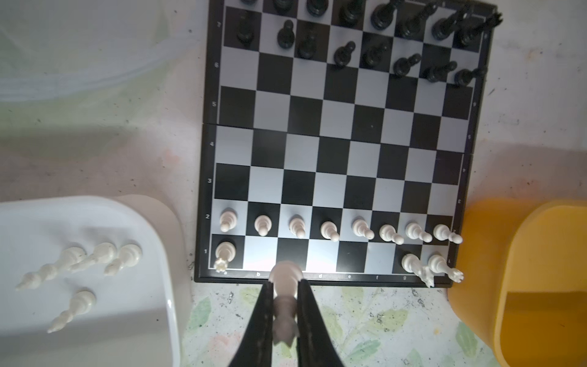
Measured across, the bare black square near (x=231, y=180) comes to 3 cm.
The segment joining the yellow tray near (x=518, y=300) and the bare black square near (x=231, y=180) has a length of 38 cm.
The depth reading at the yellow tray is 26 cm.
